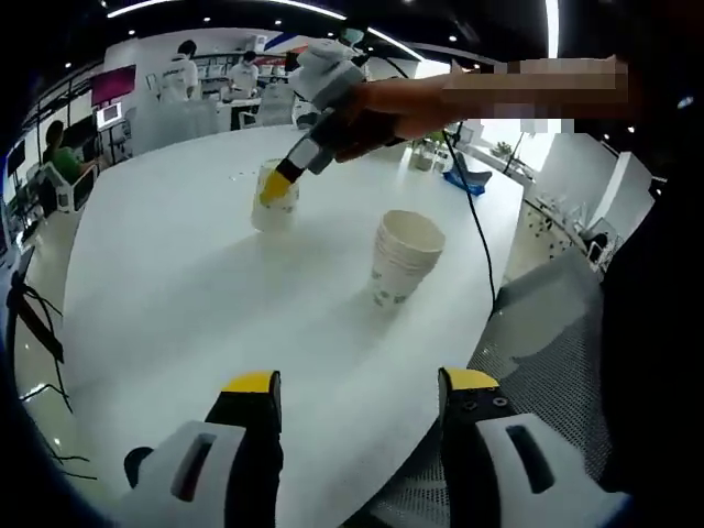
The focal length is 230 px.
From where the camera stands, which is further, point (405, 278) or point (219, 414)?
point (405, 278)

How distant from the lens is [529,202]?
12.994ft

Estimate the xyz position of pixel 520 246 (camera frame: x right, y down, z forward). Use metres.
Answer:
(2.115, -0.205, 2.470)

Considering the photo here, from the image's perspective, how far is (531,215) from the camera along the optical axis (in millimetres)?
3711

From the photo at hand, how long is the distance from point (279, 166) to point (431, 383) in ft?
0.958

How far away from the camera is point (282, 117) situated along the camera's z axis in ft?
6.679

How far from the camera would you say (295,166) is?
225 mm

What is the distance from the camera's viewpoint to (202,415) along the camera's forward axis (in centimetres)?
14.6

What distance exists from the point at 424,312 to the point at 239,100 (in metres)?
3.511

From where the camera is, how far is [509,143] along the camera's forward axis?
11.552ft

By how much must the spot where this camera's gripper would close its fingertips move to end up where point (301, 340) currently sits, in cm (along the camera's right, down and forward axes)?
(-5.8, 3.4, 11.3)

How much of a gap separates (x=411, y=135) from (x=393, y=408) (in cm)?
28.6

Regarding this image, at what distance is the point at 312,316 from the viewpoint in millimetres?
265

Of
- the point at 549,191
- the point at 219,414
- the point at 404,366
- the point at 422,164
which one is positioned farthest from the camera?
the point at 549,191

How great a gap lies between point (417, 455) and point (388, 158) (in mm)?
912

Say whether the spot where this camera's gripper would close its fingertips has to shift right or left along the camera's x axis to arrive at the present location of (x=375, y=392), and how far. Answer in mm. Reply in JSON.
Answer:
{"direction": "right", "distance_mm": 21}

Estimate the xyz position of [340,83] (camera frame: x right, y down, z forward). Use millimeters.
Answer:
(-17, -182, 183)

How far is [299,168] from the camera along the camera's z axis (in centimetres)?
22.9

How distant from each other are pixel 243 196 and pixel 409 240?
0.355 m

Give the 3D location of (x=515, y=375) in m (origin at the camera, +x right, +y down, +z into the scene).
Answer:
(0.202, 0.145, 0.221)

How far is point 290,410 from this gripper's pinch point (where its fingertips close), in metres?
0.119

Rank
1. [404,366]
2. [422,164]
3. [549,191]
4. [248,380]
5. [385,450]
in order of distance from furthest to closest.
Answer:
[549,191], [422,164], [404,366], [385,450], [248,380]

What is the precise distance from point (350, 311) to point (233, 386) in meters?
0.205

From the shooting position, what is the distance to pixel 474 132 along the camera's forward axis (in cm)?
416.7

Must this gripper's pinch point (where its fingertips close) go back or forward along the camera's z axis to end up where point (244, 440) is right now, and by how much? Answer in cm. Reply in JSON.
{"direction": "back", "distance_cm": 7.4}

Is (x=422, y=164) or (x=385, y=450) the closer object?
(x=385, y=450)
